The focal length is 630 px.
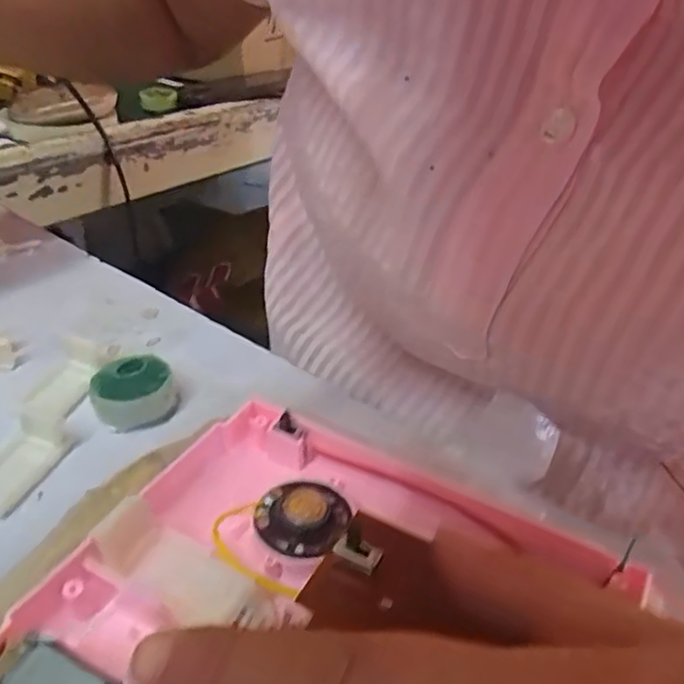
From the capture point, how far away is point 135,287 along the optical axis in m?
0.348

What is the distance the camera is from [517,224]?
199 millimetres

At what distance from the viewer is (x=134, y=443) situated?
9.95 inches

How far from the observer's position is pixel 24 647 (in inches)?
5.24

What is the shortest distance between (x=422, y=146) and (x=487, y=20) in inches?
1.63

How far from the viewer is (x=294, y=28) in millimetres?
235

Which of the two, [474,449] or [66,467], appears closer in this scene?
[474,449]

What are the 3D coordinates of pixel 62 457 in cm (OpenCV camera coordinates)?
(-10.7, 4.4, 24.3)

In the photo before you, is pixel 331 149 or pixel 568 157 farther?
pixel 331 149

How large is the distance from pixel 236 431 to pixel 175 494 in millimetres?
28

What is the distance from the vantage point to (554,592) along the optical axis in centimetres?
12.5

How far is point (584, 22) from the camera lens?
0.187 meters

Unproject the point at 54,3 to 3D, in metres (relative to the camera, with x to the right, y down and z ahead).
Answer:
(-0.144, -0.170, 0.331)

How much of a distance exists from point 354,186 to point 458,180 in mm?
51

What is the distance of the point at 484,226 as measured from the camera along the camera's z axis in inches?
8.00

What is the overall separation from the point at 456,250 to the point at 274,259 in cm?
15.6

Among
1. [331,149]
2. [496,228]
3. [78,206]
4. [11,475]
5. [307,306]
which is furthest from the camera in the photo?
[78,206]

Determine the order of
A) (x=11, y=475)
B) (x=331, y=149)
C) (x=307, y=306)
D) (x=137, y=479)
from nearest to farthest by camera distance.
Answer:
(x=137, y=479) → (x=11, y=475) → (x=331, y=149) → (x=307, y=306)

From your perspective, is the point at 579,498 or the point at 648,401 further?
the point at 579,498

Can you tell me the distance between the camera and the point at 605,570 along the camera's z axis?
171 millimetres

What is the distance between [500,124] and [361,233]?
6.5 cm

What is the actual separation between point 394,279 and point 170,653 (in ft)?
0.491

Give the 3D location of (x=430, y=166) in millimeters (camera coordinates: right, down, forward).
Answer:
(29, -58, 210)
